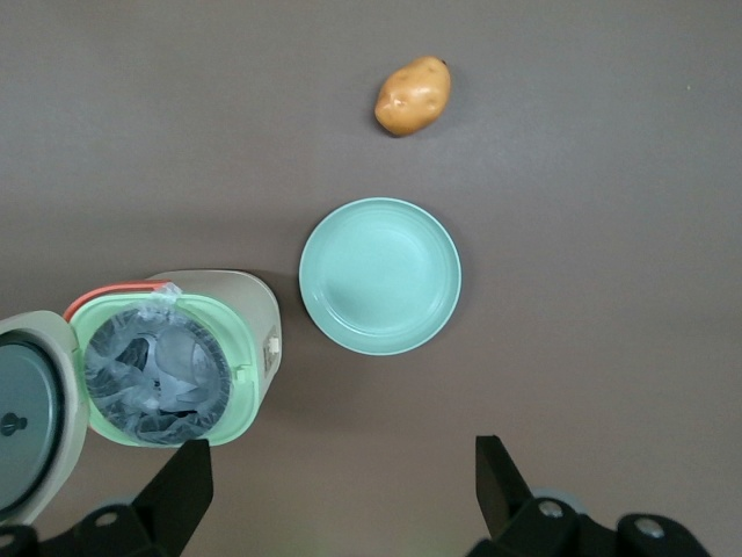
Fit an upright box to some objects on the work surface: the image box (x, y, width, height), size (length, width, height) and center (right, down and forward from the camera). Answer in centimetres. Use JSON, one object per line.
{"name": "turquoise plate", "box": [299, 197, 162, 158], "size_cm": [19.4, 19.4, 1.8], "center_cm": [1.2, -0.2, 56.6]}

